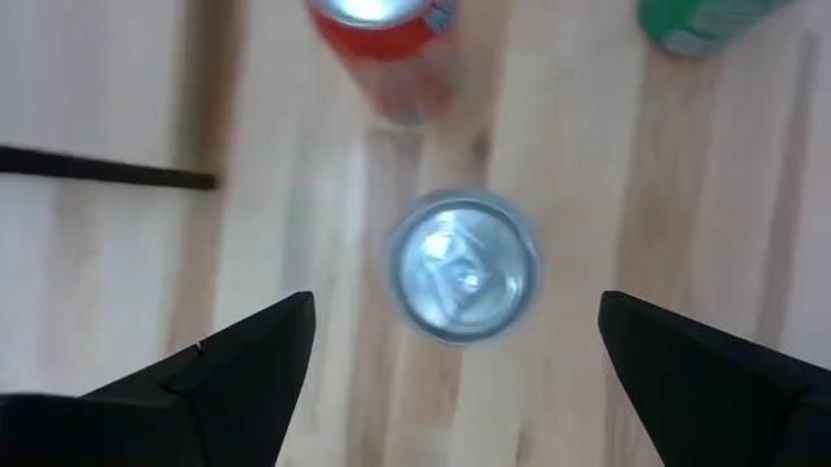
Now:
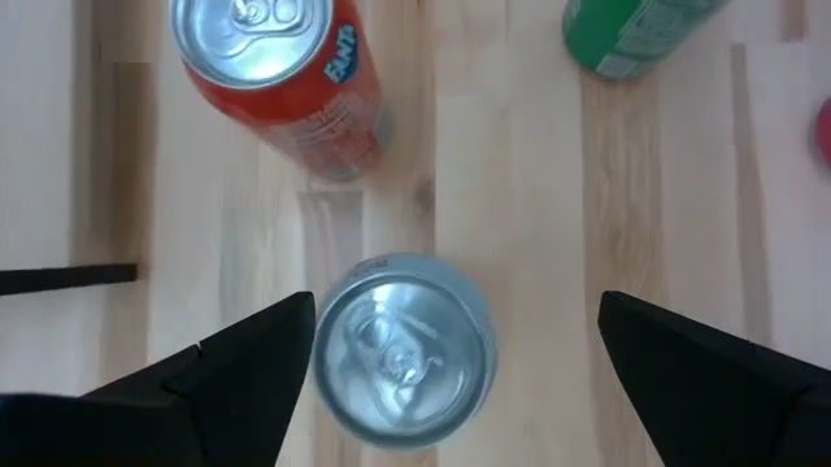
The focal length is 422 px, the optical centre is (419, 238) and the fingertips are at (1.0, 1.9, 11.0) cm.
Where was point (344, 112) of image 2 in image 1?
[431, 58]
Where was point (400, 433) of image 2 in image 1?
[451, 330]
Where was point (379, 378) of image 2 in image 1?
[441, 286]
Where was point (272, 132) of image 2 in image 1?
[362, 69]
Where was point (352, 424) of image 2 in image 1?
[415, 316]
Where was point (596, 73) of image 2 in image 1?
[663, 47]
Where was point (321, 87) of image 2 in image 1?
[419, 32]
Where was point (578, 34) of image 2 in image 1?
[652, 5]
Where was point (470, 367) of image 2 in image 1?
[519, 285]
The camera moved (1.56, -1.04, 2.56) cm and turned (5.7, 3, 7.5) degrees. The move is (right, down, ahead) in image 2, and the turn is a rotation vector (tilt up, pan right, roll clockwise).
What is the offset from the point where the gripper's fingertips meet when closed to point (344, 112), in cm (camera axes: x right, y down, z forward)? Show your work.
Match in image 1: (431, 58)
Lens distortion: small
Corrected for the turn = (431, 58) rotated by (-5.7, -3, -7.5) degrees = (389, 107)
Disparity in x = 389 − 344 = 45 px
Pixels from centre = 389 − 419 = -30 px
Depth = (focal length × move right − pixels from centre × move ahead) / disparity = (422 × 1.56 − (-30) × 2.56) / 45 = (658.32 − (-76.8)) / 45 = 735.12 / 45 = 16.3 cm
Right of the camera = (x − centre x) × depth / focal length = (344 − 419) × 16.3 / 422 = -2.9 cm
Down from the camera = (y − centre y) × depth / focal length = (112 − 238) × 16.3 / 422 = -4.9 cm
Offset = (right, down, depth) − fingertips = (-2.9, -4.9, 16.3) − (1.0, 1.9, 11.0) = (-3.9, -6.8, 5.3) cm
Between the fingers? no
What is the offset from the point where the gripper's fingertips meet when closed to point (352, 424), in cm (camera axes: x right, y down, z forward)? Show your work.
Match in image 1: (415, 316)
Lens distortion: small
Corrected for the turn = (415, 316) rotated by (-5.7, -3, -7.5) degrees = (406, 362)
Disparity in y = 362 − 424 = -62 px
Pixels from centre = 362 − 238 = 124 px
Depth = (focal length × move down − pixels from centre × move ahead) / disparity = (422 × (-1.04) − 124 × 2.56) / (-62) = (-438.88 − 317.44) / (-62) = -756.32 / (-62) = 12.2 cm
Right of the camera = (x − centre x) × depth / focal length = (352 − 419) × 12.2 / 422 = -1.9 cm
Down from the camera = (y − centre y) × depth / focal length = (424 − 238) × 12.2 / 422 = 5.4 cm
Offset = (right, down, depth) − fingertips = (-1.9, 5.4, 12.2) − (1.0, 1.9, 11.0) = (-2.9, 3.5, 1.2) cm
Between the fingers? no
